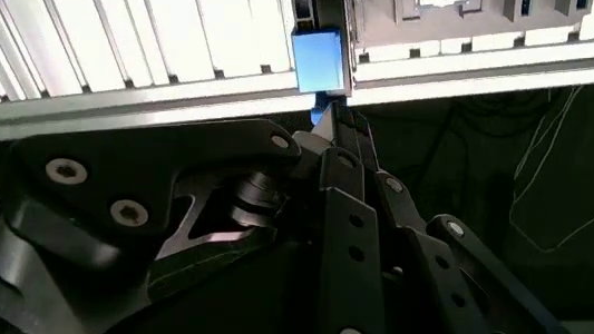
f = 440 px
What does the small blue block at pixel (317,50) measure across? In meters, please. No need to be exact. Format: JSON
=> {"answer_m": 0.02}
How far does the camera sit from the small blue block at pixel (317,50)? In meters, please. No need to be exact. Format: JSON
=> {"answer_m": 0.19}
